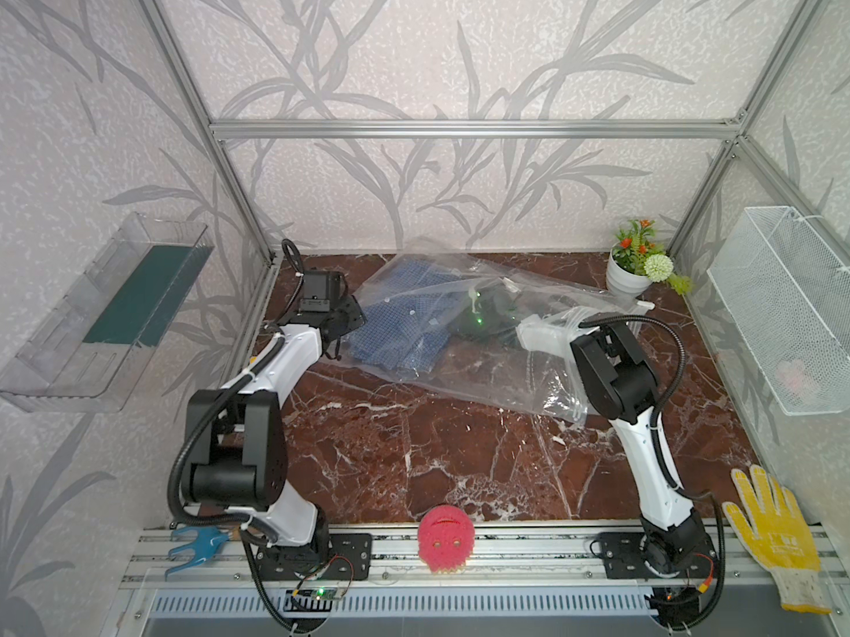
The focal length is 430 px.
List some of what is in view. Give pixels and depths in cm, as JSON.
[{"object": "potted flower plant", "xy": [635, 262], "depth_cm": 103.1}]
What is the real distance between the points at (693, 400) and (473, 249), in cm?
68.1
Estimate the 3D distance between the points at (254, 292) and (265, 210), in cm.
23.6
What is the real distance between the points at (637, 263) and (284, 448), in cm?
86.9
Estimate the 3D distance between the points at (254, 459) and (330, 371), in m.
0.536
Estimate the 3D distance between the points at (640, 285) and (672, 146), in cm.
34.1
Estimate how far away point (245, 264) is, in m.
1.174
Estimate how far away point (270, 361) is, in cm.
54.4
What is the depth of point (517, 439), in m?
0.887
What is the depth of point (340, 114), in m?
0.951
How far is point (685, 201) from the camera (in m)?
1.141
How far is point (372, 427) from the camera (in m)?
0.905
